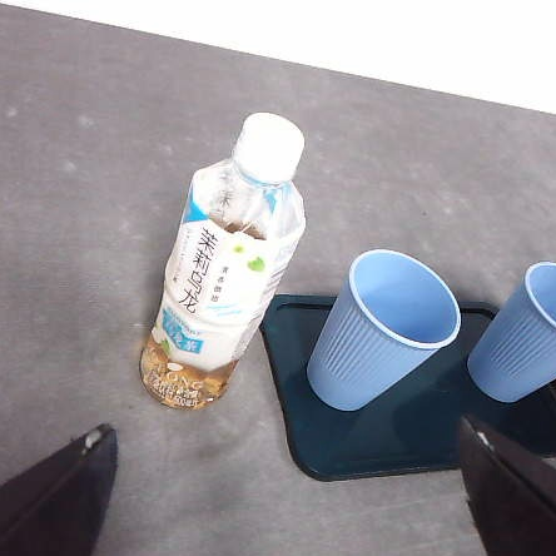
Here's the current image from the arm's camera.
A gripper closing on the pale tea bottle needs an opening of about 0.061 meters.
